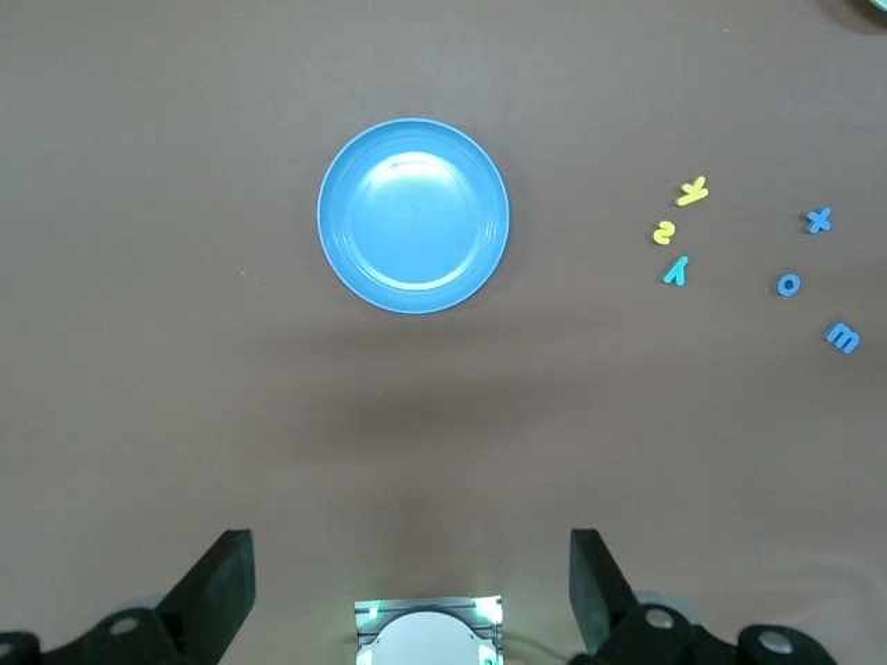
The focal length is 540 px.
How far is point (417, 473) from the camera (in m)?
0.656
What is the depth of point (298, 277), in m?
0.591
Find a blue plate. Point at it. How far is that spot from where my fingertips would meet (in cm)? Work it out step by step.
Where the fingertips would meet: at (414, 541), depth: about 16.4 cm
Blue plate: at (413, 200), depth: about 56.6 cm
Forward = object depth - fingertip depth = 56.6 - 16.4 = 40.2 cm
Right of the fingertips: about -2.6 cm
Down from the fingertips: about -20.8 cm
Distance = sqrt(forward^2 + right^2 + down^2) = sqrt(40.2^2 + (-2.6)^2 + (-20.8)^2) = 45.3 cm
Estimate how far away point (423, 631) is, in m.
0.681
